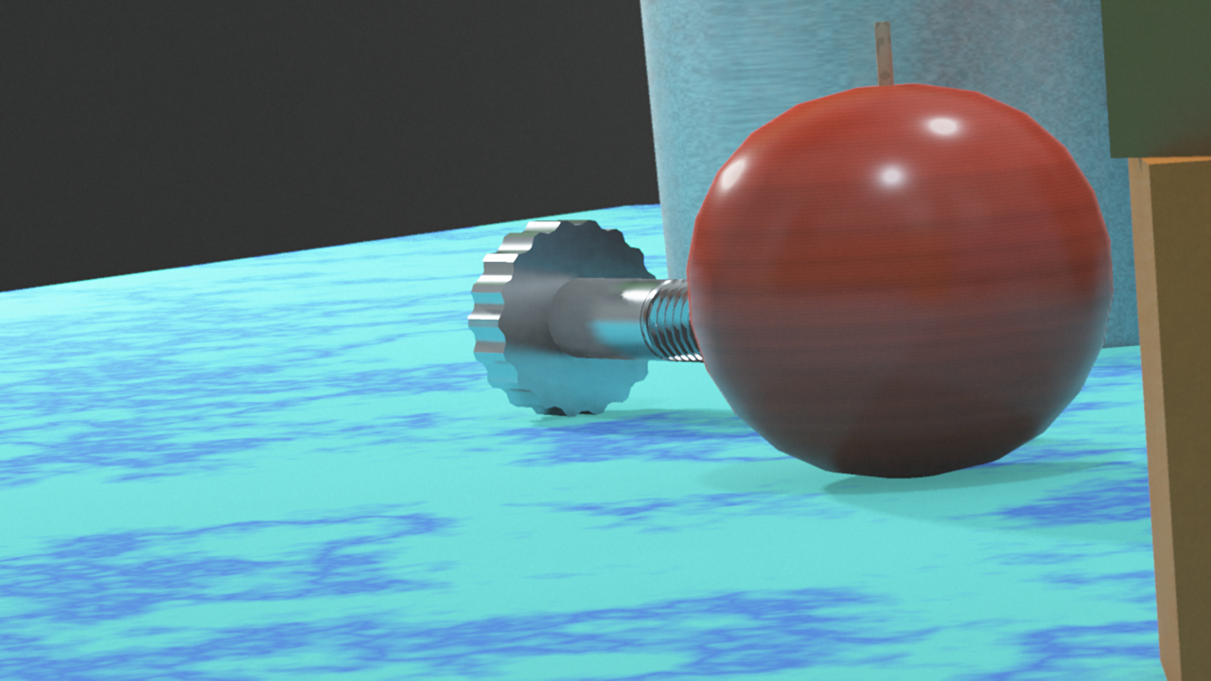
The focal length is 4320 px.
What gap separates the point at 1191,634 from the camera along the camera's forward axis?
1.423ft

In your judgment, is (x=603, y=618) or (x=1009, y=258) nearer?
(x=603, y=618)

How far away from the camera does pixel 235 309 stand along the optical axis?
4.179 ft

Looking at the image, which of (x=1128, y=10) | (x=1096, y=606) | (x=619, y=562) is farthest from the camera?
(x=619, y=562)

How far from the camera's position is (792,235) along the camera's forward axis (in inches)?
25.97

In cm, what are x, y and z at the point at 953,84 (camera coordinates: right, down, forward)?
(7.3, -5.4, 90.5)

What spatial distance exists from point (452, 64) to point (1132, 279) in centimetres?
288.3

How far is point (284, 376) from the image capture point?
99.6 centimetres

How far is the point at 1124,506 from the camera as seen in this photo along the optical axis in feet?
2.058

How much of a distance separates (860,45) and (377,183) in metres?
2.905

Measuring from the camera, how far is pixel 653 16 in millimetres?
965

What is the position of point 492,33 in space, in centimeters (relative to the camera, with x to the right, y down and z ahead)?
(-9.8, -26.7, 375.7)

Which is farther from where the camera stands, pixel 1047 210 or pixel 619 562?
pixel 1047 210

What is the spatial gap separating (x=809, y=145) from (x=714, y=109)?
0.903 feet

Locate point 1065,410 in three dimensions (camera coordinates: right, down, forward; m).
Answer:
(0.083, 0.013, 0.778)

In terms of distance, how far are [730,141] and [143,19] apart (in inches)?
116.82

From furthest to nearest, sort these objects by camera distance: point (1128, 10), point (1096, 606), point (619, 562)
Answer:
point (619, 562) > point (1096, 606) > point (1128, 10)

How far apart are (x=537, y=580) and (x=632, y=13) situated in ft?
10.298

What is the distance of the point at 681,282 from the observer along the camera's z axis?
804mm

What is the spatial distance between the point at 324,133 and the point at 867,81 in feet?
9.591

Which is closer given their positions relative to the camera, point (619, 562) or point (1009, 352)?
point (619, 562)

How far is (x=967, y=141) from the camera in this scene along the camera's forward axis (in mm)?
663

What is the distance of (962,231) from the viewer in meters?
0.655
